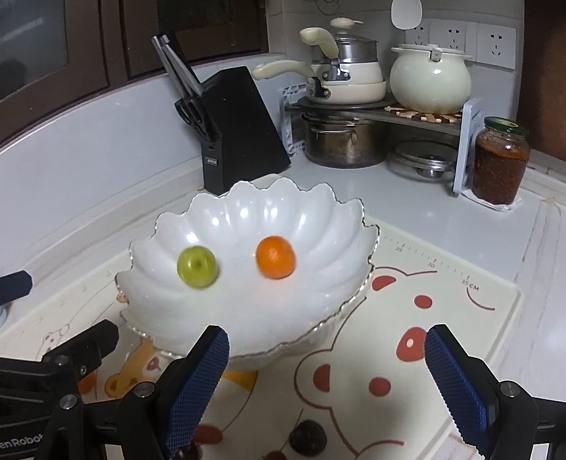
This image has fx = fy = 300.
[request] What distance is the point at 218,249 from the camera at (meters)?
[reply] 0.397
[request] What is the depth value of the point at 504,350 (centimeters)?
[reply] 21.1
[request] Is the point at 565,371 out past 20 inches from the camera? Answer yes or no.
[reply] no
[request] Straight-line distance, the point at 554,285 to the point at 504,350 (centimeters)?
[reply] 14.6
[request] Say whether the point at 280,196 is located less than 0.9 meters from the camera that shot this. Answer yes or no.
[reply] yes
